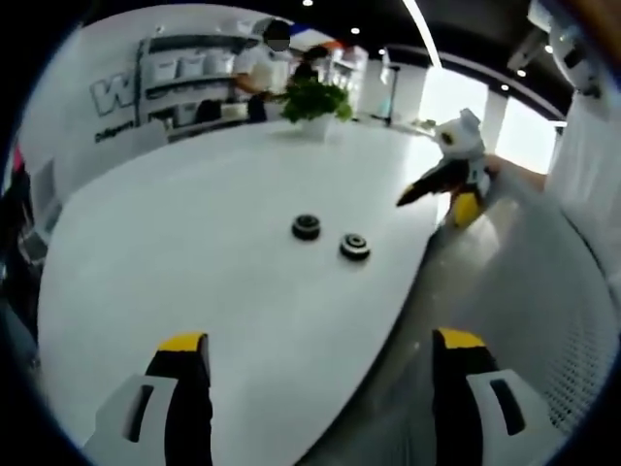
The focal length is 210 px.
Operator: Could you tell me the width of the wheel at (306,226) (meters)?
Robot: Approx. 0.042 m
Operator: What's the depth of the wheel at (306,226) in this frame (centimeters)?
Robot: Approx. 29.4 cm
